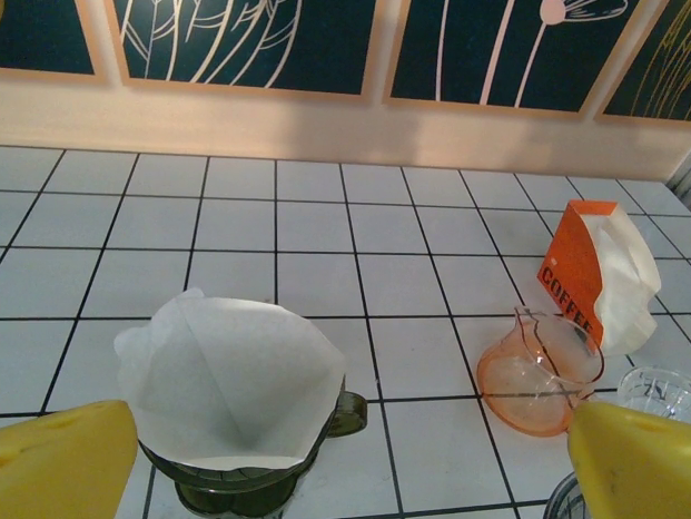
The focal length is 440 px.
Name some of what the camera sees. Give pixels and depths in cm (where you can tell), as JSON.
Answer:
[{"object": "clear glass", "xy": [660, 388]}, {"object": "dark green dripper", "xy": [230, 483], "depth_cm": 19.5}, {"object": "orange filter pack", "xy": [599, 273], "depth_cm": 45.5}, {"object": "white filter", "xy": [227, 373], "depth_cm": 25.8}, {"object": "orange dripper", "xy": [538, 378], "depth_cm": 46.3}]

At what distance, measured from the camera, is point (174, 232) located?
0.543m

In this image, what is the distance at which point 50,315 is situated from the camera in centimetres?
43.8

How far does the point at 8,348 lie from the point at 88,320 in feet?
0.226

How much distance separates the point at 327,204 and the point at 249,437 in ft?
1.299

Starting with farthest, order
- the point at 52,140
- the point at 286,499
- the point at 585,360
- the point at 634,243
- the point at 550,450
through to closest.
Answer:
the point at 52,140, the point at 585,360, the point at 634,243, the point at 550,450, the point at 286,499

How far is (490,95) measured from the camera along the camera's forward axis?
0.649 metres

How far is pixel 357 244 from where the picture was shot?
0.572 meters

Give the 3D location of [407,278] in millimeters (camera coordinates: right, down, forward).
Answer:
(76, 24, 540)

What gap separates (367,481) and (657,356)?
0.379 metres

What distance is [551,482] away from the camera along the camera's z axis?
0.388 m

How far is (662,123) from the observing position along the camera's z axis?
0.721 m

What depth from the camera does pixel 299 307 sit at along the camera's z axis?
19.21 inches

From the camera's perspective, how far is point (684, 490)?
0.208 feet

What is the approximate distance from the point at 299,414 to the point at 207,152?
51.9 cm

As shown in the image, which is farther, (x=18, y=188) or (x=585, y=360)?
(x=18, y=188)

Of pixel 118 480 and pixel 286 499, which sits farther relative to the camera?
pixel 286 499

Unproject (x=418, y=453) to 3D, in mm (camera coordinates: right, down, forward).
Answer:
(66, 174, 391)
